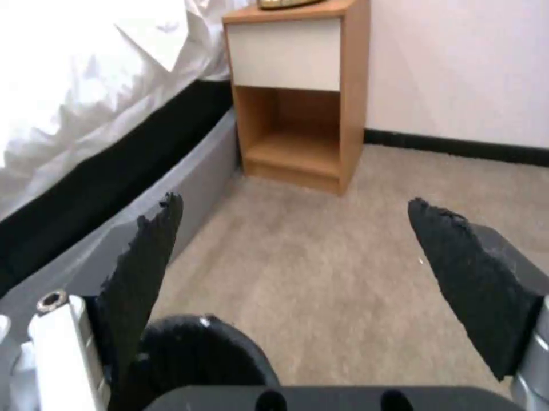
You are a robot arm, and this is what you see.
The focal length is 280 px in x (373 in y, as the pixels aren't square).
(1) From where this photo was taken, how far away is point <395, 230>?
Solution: 80.3 cm
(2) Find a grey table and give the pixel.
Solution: not in this picture
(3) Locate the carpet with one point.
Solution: <309, 268>
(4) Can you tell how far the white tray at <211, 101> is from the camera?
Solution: no white tray in view
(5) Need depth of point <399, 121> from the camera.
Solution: 106.1 cm
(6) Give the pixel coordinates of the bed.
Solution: <86, 131>
